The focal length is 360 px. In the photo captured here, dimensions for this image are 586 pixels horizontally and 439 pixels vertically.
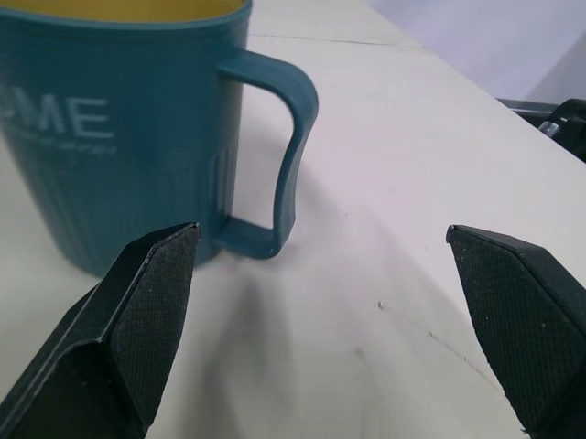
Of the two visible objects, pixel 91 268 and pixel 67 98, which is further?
pixel 91 268

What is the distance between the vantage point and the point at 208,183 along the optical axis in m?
0.123

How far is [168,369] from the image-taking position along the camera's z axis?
0.255 feet

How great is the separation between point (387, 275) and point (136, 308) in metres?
0.119

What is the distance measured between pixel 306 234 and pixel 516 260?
0.103m

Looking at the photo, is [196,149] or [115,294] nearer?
[115,294]

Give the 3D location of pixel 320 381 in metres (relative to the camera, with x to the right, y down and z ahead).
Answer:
(0.011, 0.054, 0.120)

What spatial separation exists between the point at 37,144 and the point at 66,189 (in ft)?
0.050

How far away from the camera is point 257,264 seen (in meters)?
0.151

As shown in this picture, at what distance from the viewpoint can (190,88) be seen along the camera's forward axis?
0.096 meters

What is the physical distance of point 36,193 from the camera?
0.361ft

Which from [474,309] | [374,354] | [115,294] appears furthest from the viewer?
[374,354]

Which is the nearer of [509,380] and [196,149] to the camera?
[509,380]

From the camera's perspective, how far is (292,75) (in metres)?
0.107

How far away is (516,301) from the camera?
0.072 metres

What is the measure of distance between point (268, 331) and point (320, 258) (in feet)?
0.142

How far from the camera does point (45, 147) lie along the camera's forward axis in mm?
94

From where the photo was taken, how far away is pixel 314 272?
6.05 inches

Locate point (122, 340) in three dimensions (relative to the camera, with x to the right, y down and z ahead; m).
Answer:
(-0.028, 0.020, 0.060)

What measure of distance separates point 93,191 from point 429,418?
12.6 cm

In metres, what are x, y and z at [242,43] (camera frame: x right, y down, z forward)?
(-0.014, -0.052, 0.106)

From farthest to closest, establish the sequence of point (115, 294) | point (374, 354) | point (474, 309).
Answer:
point (374, 354), point (474, 309), point (115, 294)
